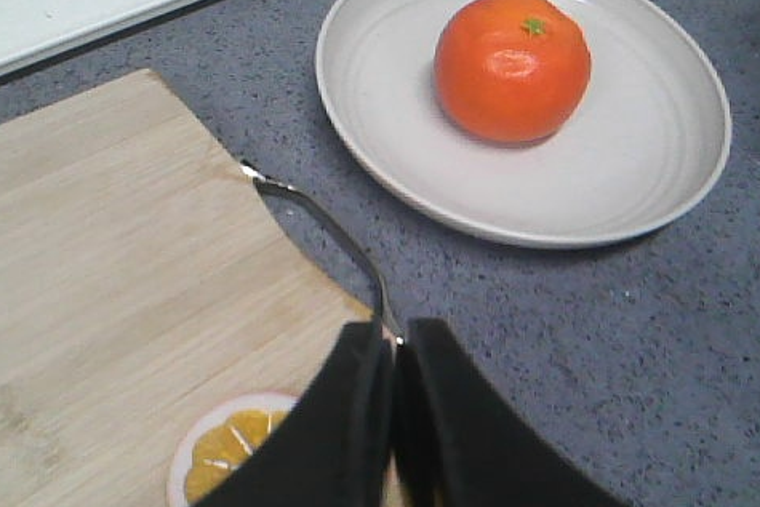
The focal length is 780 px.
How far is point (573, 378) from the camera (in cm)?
30.7
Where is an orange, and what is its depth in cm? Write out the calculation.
Position in the image: (511, 56)
Endpoints: (464, 129), (556, 6)
Size in the image = √((556 − 464)² + (129 − 6)²) = 154 px
Actual size ≈ 7.0 cm
Distance = focal length × actual size ÷ size in the image = 780 × 7.0 ÷ 154 = 35.5 cm
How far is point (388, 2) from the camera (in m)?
0.415
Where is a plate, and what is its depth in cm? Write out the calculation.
Position in the image: (639, 154)
Endpoints: (320, 31), (723, 165)
Size in the image = √((723 − 320)² + (165 − 31)²) = 425 px
Actual size ≈ 19.6 cm
Distance = focal length × actual size ÷ size in the image = 780 × 19.6 ÷ 425 = 36.0 cm
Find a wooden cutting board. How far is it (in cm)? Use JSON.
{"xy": [92, 280], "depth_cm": 28.9}
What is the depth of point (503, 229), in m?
0.318
